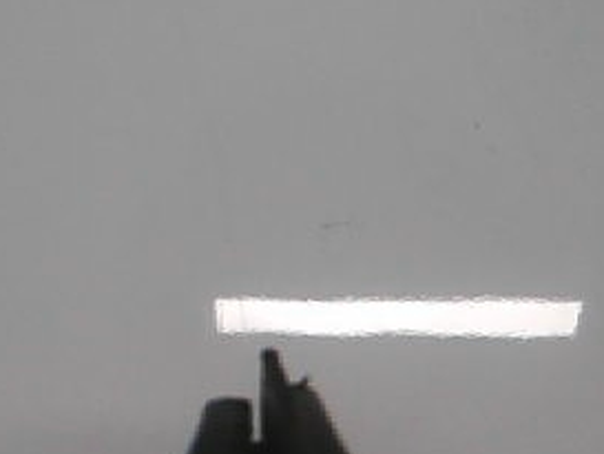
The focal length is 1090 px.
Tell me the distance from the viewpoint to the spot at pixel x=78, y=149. approx. 33.8 centimetres
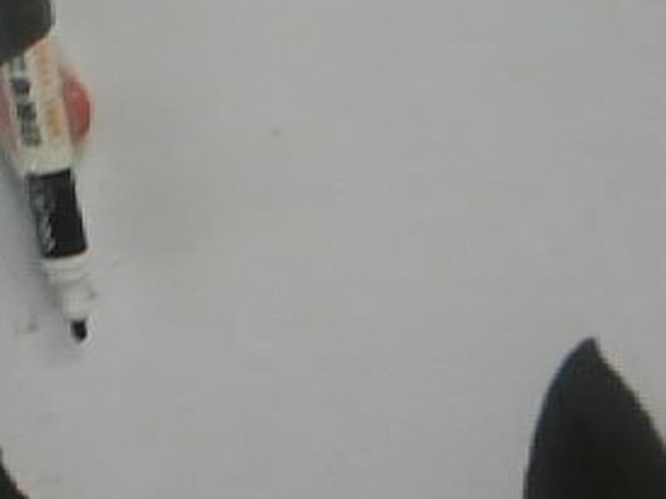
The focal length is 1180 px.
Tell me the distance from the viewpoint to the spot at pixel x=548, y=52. approx. 38.6 centimetres
